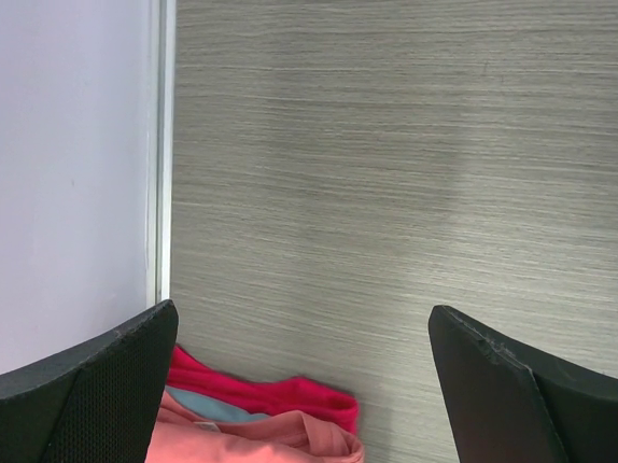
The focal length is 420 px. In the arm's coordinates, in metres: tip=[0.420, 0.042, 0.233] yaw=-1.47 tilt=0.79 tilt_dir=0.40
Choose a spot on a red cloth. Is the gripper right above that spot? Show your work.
Red cloth: pixel (297, 393)
Where the gripper would land: (383, 250)
Error right in the picture ~ -0.076 m
Error up in the picture ~ -0.133 m
Picture right, in the arm's axes = (cos(yaw), sin(yaw)) = (cos(-1.47), sin(-1.47)) = (0.101, -0.995)
Picture up, in the arm's axes = (-sin(yaw), cos(yaw)) = (0.995, 0.101)
Move = error right * picture right + error up * picture up = -0.076 * (0.101, -0.995) + (-0.133) * (0.995, 0.101) = (-0.140, 0.062) m
Target = tip + move = (0.420, 0.042) + (-0.140, 0.062) = (0.280, 0.104) m
Length of the move = sqrt((-0.140)**2 + 0.062**2) = 0.153 m
Lined up (within 0.02 m)? 0.153 >= 0.02, so no
